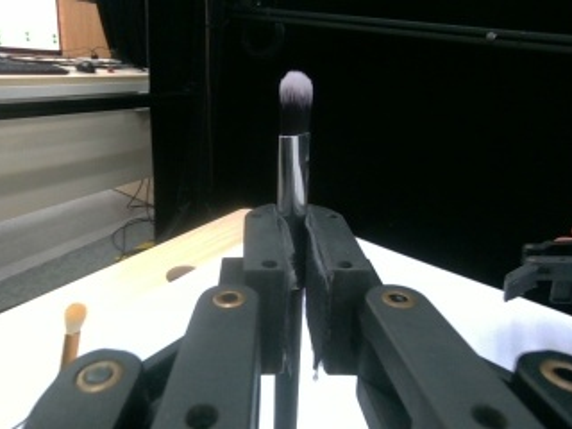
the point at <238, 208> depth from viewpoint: 1.69 m.
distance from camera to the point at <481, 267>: 1.22 m.
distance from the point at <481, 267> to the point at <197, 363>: 1.32 m.
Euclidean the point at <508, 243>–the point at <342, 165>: 0.55 m.
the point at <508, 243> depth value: 1.16 m.
